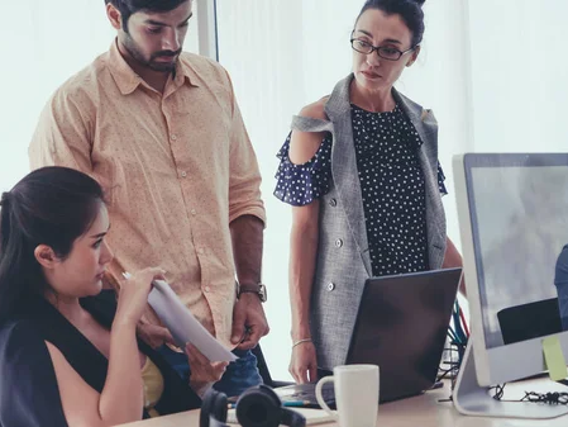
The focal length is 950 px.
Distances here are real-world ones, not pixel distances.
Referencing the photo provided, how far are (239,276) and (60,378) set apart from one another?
782 millimetres

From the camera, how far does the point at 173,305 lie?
1.84 m

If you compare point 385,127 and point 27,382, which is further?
point 385,127

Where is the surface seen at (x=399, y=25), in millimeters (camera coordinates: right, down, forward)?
(294, -478, 2433)

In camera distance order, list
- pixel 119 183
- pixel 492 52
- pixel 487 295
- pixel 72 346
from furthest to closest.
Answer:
1. pixel 492 52
2. pixel 119 183
3. pixel 72 346
4. pixel 487 295

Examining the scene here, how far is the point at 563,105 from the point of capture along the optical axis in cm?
347

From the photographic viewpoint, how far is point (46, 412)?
5.68 feet

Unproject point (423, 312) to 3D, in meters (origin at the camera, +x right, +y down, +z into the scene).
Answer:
(0.26, 0.19, 1.80)

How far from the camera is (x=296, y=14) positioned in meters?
4.20

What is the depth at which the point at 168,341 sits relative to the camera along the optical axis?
2.10 m

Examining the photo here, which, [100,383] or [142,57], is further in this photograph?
[142,57]

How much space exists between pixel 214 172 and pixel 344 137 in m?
0.34

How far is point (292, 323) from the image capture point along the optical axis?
2406 mm

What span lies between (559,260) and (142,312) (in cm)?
82

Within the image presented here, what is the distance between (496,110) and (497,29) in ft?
1.00

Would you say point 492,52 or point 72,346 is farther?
point 492,52

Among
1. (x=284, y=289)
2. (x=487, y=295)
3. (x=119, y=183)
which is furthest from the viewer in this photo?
(x=284, y=289)

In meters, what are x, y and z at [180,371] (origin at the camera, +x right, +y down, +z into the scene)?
(-0.23, 0.35, 2.12)

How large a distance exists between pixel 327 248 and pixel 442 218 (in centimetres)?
31

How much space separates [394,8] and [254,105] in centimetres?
199

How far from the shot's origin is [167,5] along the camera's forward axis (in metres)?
2.17

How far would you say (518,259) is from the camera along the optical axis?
5.30 ft

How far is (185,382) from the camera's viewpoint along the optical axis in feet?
6.87
